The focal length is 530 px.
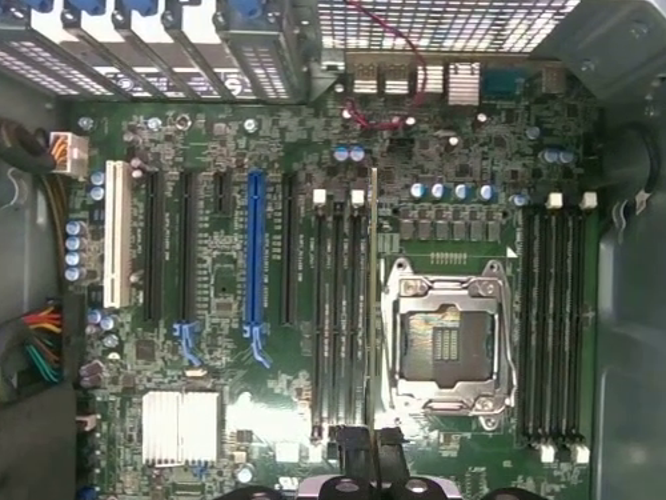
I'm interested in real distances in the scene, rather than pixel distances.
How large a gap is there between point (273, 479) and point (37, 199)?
8.55 inches

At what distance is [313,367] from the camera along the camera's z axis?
318mm

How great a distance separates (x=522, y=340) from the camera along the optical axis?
31.4cm

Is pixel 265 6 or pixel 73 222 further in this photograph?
pixel 73 222

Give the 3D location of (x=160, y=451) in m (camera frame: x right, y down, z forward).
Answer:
(-0.103, 0.120, 0.314)

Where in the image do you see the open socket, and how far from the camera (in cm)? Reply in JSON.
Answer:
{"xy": [446, 335], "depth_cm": 31.6}

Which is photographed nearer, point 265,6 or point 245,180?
point 265,6

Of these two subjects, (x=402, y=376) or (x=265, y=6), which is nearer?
(x=265, y=6)

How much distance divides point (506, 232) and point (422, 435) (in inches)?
5.26

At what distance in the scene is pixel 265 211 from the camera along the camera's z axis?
32.0 cm

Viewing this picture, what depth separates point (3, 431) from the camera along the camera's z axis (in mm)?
239

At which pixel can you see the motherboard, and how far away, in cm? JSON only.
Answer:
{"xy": [454, 135], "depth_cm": 31.6}

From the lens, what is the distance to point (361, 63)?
292mm

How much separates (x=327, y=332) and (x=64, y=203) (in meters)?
0.177

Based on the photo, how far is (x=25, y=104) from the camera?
289 millimetres

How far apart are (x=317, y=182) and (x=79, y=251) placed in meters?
0.150

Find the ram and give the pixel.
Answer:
(376, 296)

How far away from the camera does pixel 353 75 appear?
0.997 ft

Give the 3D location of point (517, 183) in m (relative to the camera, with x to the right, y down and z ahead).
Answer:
(0.113, -0.041, 0.317)

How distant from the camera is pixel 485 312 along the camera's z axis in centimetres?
31.5
